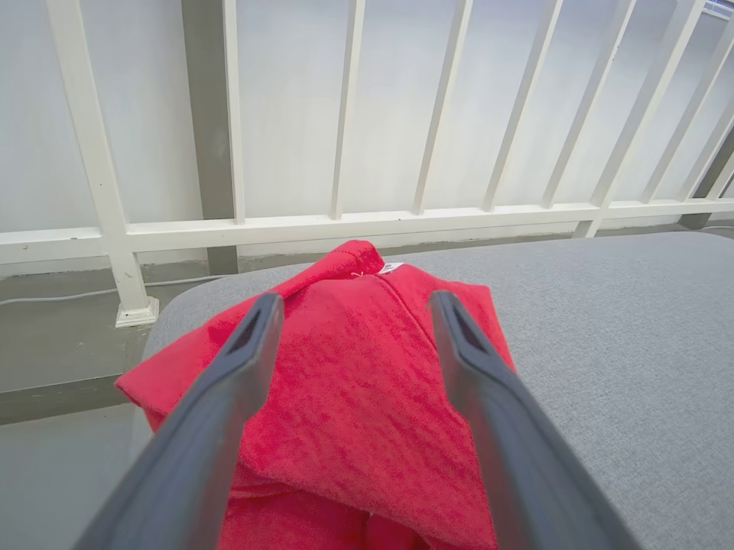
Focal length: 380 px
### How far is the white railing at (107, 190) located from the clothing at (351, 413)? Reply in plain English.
Around 59.7 cm.

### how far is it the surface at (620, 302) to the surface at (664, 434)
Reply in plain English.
Approximately 17.6 cm.

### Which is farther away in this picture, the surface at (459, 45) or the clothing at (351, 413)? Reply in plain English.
The surface at (459, 45) is more distant.

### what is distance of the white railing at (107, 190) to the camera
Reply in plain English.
The white railing at (107, 190) sits about 55.4 cm away.

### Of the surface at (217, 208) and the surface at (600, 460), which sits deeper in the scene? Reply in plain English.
I think the surface at (217, 208).

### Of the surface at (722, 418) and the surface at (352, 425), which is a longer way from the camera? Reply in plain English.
The more distant is the surface at (722, 418).

